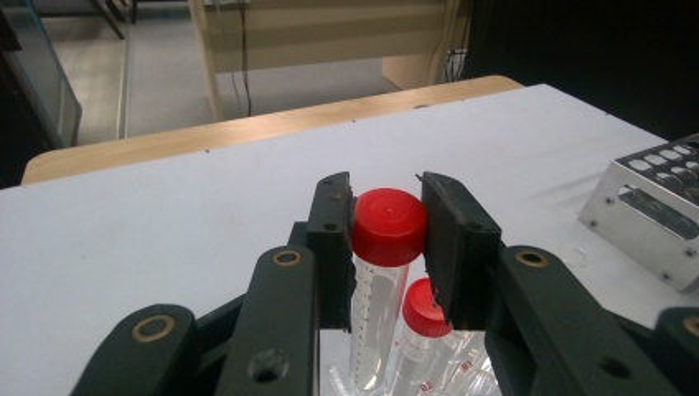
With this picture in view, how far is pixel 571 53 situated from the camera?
1.17 m

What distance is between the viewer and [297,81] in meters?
2.33

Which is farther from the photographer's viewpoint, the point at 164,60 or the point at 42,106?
the point at 164,60

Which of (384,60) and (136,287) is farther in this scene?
(384,60)

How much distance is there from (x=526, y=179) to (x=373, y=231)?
39.1 cm

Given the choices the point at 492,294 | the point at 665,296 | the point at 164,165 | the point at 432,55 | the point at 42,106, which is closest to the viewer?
the point at 492,294

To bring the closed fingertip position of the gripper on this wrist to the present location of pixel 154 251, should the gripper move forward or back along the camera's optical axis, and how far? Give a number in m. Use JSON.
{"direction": "forward", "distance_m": 0.198}

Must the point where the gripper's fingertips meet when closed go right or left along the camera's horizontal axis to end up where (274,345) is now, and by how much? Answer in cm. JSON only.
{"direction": "left", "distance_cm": 2.0}

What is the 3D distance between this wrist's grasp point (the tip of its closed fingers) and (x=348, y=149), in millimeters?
348

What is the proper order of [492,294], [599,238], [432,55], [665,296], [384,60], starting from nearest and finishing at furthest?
[492,294] < [665,296] < [599,238] < [432,55] < [384,60]

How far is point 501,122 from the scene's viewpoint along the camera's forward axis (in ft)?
1.74

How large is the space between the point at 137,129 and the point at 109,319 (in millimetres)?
1836

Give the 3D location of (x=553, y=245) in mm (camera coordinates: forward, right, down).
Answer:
(341, 195, 45)

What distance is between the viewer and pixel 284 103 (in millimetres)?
2072

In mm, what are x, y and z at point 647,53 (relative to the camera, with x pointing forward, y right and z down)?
(971, 814, -394)

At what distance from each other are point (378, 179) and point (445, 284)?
0.33 meters

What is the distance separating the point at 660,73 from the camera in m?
0.95

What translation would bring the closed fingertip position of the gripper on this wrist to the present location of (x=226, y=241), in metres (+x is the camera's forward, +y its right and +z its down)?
(0.213, -0.121, 0.038)

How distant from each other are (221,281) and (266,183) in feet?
0.43

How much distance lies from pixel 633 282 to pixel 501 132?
0.26m

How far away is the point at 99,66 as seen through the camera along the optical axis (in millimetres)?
2433

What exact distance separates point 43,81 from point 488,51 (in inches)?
69.62

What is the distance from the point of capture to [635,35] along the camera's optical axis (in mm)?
990

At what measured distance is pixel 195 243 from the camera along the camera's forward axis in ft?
1.05

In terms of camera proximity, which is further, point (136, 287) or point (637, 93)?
point (637, 93)

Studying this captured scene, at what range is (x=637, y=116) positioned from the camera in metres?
1.02

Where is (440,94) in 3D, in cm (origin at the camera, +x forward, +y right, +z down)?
(64.3, 16.5, -18.5)
